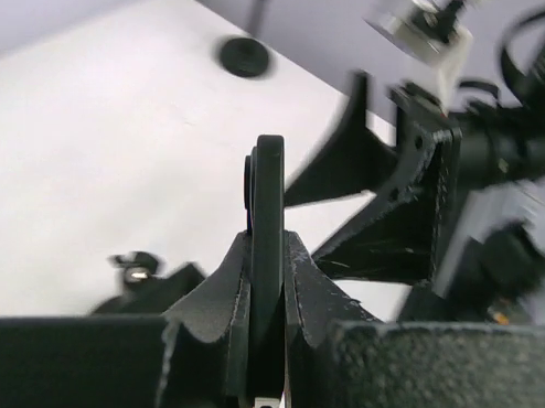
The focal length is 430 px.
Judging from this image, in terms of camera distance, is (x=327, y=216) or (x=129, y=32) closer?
(x=327, y=216)

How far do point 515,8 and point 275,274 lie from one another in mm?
735

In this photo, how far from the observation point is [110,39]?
0.749m

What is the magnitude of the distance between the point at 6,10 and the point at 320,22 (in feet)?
1.746

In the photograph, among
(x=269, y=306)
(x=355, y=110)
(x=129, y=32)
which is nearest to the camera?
(x=269, y=306)

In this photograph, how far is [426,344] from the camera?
0.108 ft

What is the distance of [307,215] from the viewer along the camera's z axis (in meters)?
0.641

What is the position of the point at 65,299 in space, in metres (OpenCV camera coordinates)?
(-0.228, 0.105, 0.479)

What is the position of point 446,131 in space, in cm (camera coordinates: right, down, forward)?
(9.2, -3.8, 22.6)

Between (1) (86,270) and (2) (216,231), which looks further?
(2) (216,231)

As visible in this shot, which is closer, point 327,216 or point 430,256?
point 430,256

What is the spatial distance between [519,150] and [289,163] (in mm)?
444

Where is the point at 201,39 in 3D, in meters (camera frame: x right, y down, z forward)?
(-0.136, -0.316, 0.819)

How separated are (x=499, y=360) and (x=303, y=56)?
0.922m

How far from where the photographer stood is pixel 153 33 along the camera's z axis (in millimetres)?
791

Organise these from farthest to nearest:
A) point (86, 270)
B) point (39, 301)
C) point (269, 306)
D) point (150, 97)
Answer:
point (150, 97) → point (86, 270) → point (39, 301) → point (269, 306)

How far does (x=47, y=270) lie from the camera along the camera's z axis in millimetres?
491

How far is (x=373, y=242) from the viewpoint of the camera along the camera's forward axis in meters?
0.265

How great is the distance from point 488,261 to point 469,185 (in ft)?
1.057

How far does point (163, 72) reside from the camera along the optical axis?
73.5 cm

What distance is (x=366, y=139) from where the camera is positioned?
1.124ft

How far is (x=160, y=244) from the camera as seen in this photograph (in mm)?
549

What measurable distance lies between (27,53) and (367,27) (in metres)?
0.583
